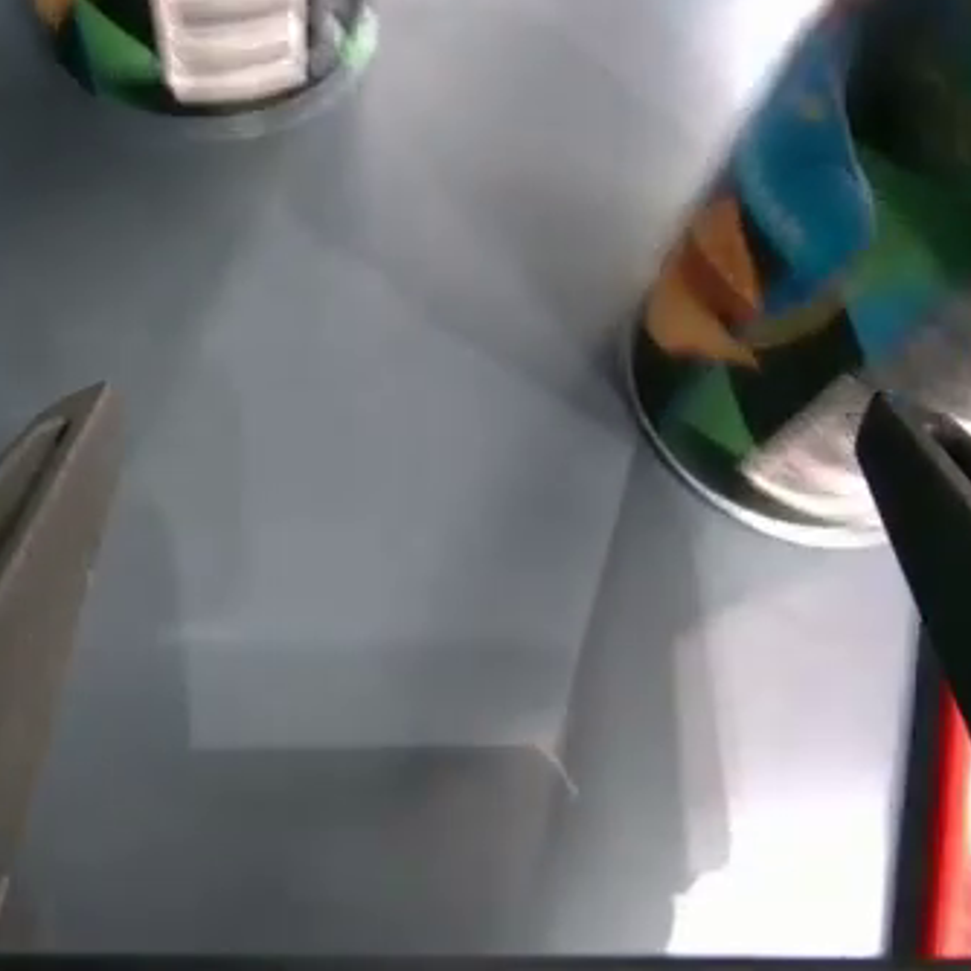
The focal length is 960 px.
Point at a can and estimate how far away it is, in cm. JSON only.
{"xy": [204, 15], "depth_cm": 15.8}
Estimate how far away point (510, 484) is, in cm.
16.1
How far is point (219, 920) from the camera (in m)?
0.131
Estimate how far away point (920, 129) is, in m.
0.100
